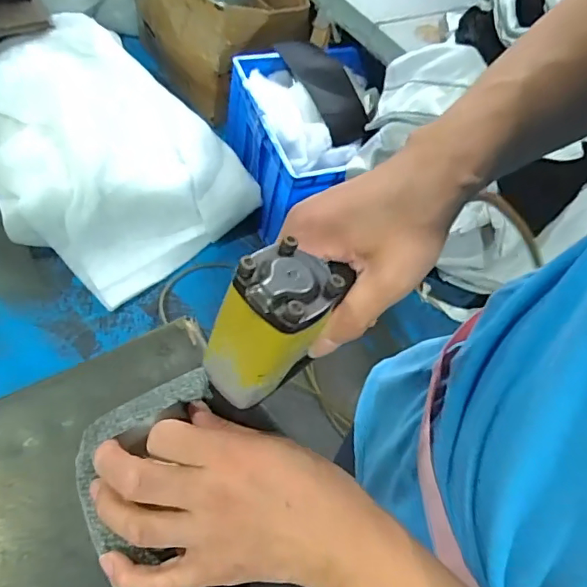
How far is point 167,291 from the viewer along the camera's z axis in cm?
142.1

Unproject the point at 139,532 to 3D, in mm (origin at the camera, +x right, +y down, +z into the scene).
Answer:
(-82, 126, 262)

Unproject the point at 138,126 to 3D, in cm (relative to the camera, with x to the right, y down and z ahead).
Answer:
(-46.3, -49.8, 146.2)

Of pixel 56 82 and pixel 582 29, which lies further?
pixel 56 82

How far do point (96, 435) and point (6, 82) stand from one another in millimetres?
1502

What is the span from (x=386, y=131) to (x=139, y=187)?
664 millimetres

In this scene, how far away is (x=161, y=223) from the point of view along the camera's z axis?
1.41 metres

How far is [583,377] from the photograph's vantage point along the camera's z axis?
241 mm

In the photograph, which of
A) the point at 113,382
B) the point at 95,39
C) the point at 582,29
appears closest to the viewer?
the point at 582,29

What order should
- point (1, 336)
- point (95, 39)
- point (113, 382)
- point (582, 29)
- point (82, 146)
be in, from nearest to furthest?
1. point (582, 29)
2. point (113, 382)
3. point (1, 336)
4. point (82, 146)
5. point (95, 39)

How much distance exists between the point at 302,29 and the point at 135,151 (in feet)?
2.29

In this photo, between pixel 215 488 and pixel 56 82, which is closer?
pixel 215 488

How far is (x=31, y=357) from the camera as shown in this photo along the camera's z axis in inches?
49.81

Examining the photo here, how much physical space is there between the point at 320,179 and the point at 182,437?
1.11 meters

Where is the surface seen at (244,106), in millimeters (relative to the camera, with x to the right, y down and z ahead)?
(-145, -540, 1454)

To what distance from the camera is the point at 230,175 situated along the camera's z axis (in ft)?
4.87

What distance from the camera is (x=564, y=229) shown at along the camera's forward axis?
44.66 inches

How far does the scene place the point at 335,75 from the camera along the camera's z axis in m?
1.58

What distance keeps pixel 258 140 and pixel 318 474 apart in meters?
1.26

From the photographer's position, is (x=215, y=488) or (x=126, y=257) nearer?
(x=215, y=488)

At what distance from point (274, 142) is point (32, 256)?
754 mm

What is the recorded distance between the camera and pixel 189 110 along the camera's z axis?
1573mm

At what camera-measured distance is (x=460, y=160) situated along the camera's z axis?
28.6 centimetres
